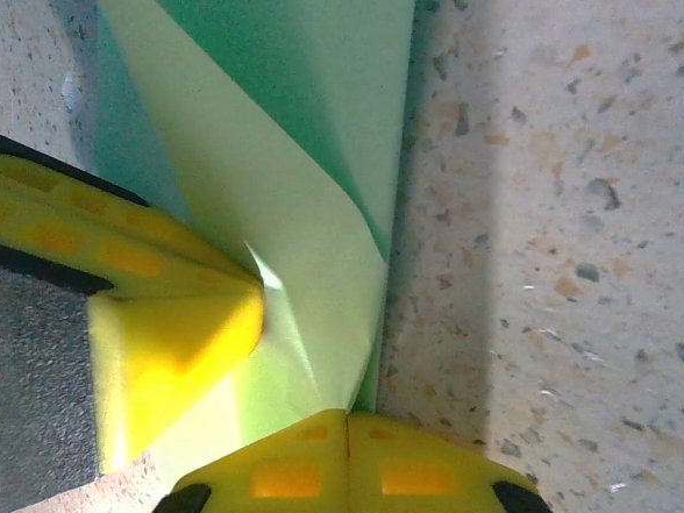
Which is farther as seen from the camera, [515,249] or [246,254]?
[246,254]

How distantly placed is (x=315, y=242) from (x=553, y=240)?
0.04 meters

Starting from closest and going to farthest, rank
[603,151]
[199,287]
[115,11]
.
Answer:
[603,151], [199,287], [115,11]

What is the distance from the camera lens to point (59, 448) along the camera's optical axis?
7.1 cm

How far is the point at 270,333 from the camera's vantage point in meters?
0.10

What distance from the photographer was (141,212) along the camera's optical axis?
0.330 feet

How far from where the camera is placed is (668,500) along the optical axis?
0.06 metres

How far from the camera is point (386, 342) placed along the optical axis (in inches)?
3.30

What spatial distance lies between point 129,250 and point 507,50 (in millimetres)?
68

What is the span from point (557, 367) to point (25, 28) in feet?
0.58

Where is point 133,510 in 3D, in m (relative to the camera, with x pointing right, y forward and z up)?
(-0.080, 0.171, -0.097)

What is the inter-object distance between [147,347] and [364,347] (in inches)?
1.48

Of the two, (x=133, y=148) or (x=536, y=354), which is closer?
(x=536, y=354)

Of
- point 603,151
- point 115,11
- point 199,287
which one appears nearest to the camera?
point 603,151

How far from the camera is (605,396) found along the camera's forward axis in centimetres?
6.3

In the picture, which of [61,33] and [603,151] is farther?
[61,33]

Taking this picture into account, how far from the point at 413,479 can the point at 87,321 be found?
2.11 inches

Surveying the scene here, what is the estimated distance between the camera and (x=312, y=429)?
0.262 ft

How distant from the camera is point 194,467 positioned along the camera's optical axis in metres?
0.13

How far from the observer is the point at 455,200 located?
70 mm

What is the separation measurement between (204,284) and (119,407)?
0.02m

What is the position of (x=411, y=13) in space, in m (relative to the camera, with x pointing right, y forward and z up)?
(0.010, 0.067, 0.036)

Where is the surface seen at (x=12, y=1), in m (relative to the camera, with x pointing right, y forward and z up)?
(-0.104, 0.145, 0.080)
